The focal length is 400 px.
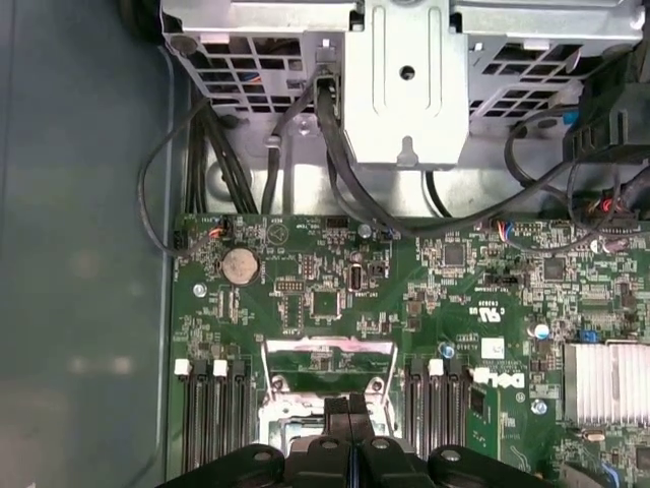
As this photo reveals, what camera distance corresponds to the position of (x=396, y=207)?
249mm

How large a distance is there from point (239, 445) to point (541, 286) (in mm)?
195

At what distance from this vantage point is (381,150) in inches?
6.04

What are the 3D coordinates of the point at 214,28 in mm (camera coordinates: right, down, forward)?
(-43, -87, 159)

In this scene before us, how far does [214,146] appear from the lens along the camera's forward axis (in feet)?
0.80

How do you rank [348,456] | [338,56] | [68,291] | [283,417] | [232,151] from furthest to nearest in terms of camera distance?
[232,151] → [283,417] → [338,56] → [68,291] → [348,456]

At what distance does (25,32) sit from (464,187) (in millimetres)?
220

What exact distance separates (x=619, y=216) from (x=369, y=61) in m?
0.18

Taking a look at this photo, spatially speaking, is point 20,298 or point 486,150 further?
point 486,150

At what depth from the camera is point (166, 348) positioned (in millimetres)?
226

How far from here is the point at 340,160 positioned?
16.7 centimetres

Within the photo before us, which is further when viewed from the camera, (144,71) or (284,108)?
(284,108)

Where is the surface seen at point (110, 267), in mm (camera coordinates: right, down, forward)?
(-88, 8, 167)

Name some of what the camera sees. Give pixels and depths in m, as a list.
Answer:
- cpu cover (327, 345): 0.230 m

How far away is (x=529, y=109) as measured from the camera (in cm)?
23.0

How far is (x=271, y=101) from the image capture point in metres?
0.23

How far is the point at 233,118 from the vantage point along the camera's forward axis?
0.25 meters

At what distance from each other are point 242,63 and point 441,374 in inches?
7.36
